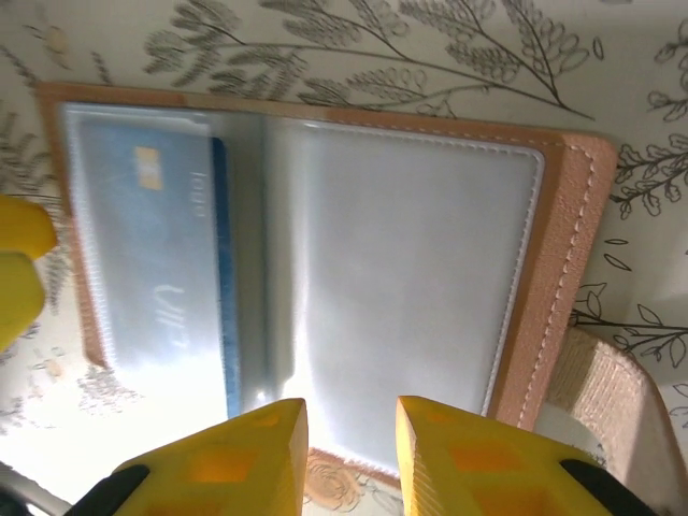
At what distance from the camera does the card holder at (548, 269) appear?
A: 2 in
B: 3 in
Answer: B
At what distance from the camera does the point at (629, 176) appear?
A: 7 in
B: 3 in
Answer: B
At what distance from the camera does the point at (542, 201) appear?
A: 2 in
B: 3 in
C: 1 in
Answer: B
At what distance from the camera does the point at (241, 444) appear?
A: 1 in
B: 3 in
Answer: B
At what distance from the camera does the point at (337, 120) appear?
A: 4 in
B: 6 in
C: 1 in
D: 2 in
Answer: A
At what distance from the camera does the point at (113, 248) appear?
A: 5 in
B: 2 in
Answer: A
